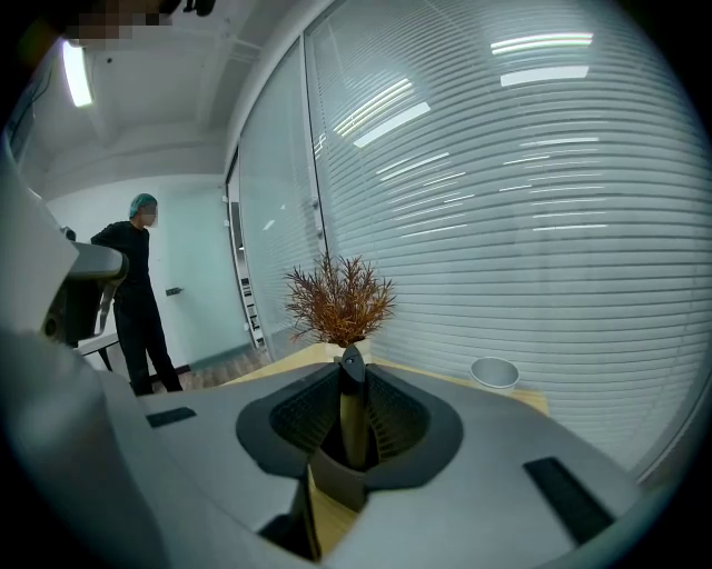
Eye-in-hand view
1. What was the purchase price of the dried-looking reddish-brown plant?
The photo cannot show that.
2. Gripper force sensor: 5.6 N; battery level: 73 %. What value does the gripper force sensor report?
5.6 N.
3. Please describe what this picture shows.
A wide-angle view from a robotic gripper shows a bushy reddish-brown plant and a light-coloured cup near a glass partition with blinds, while a person in dark clothing and a green-blue head covering stands to the left.
4. For this image, determine the depth of the spot at pixel (265, 139). A rough figure will do.
0.73 meters
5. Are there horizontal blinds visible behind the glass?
Yes, horizontal blinds are visible behind the glass.
